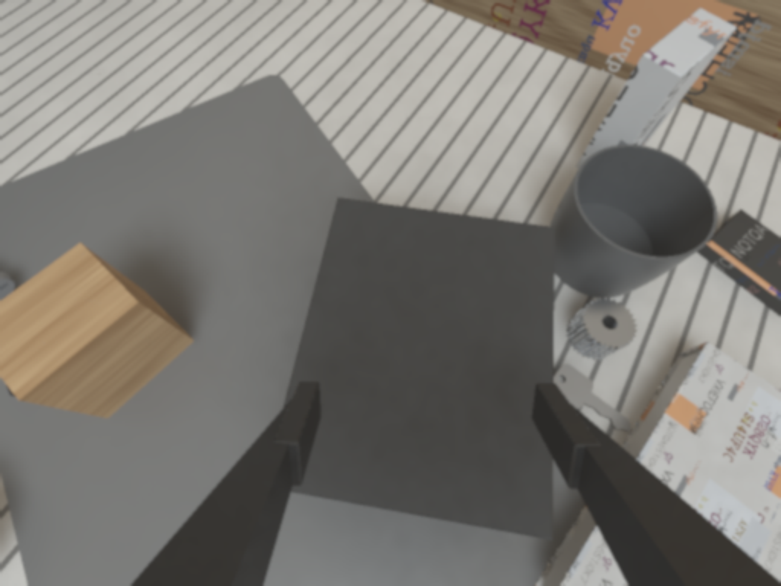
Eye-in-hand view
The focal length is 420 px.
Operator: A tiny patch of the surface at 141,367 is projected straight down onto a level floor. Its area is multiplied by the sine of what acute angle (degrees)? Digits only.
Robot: 0
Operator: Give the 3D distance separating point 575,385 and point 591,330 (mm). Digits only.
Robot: 30
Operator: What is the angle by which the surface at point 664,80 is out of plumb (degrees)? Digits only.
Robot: 0
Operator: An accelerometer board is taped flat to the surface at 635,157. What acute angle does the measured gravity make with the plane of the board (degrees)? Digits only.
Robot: 0
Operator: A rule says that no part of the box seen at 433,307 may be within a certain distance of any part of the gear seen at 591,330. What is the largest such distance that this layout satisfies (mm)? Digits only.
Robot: 23
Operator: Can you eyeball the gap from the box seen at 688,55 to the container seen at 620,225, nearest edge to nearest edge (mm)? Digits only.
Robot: 17
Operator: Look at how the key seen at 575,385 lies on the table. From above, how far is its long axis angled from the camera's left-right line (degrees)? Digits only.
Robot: 40
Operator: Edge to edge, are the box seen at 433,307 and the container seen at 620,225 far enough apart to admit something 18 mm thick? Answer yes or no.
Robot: no
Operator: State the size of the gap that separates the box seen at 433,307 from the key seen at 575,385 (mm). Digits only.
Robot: 13
